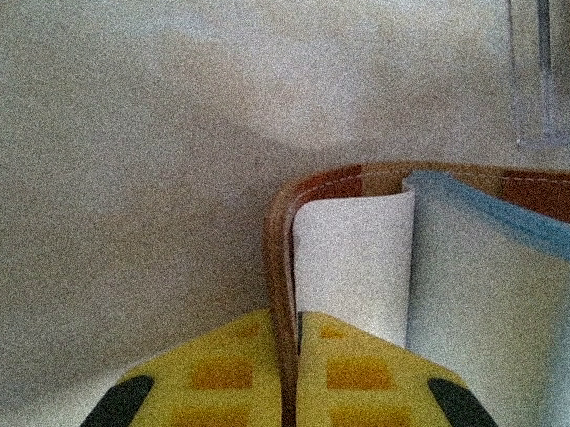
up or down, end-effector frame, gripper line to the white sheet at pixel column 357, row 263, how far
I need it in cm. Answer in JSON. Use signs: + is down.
{"down_cm": -0.4}
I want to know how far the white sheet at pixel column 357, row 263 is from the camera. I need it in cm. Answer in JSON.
{"result_cm": 11.0}
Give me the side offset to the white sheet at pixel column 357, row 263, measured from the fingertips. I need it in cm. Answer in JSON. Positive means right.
{"right_cm": 1.8}
